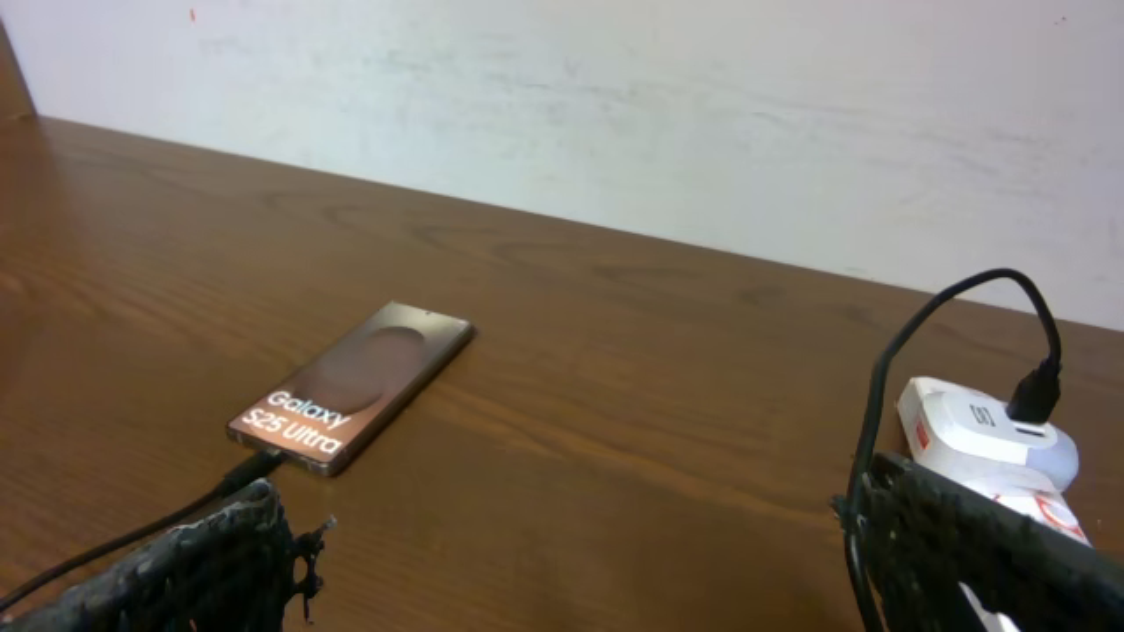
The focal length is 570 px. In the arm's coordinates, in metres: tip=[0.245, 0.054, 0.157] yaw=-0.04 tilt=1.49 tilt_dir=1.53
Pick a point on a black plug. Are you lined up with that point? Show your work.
Black plug: at (1037, 395)
Going straight down, the gripper lands: below the image
Offset right in the image ≈ 0.252 m
Offset up in the image ≈ 0.170 m
Image right, in the arm's axes = (cos(yaw), sin(yaw)) = (cos(-0.04), sin(-0.04)) = (0.999, -0.040)
Image up, in the arm's axes = (-sin(yaw), cos(yaw)) = (0.040, 0.999)
Move = offset right × image right + offset up × image up = 0.252 × (0.999, -0.040) + 0.170 × (0.040, 0.999) = (0.259, 0.160) m
Target = tip + move = (0.245, 0.054) + (0.259, 0.160) = (0.504, 0.214) m
Length of the move = √(0.259² + 0.160²) = 0.304 m
Lined up (within 0.02 m)? 0.304 ≥ 0.02, so no
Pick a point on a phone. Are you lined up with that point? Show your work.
Phone: at (318, 418)
Going straight down, the gripper lands: below the image
Offset right in the image ≈ -0.131 m
Offset up in the image ≈ 0.194 m
Image right, in the arm's axes = (cos(yaw), sin(yaw)) = (cos(-0.04), sin(-0.04)) = (0.999, -0.040)
Image up, in the arm's axes = (-sin(yaw), cos(yaw)) = (0.040, 0.999)
Move = offset right × image right + offset up × image up = -0.131 × (0.999, -0.040) + 0.194 × (0.040, 0.999) = (-0.123, 0.199) m
Target = tip + move = (0.245, 0.054) + (-0.123, 0.199) = (0.122, 0.253) m
Length of the move = √((-0.123)² + 0.199²) = 0.234 m
Lined up (within 0.02 m)? 0.234 ≥ 0.02, so no
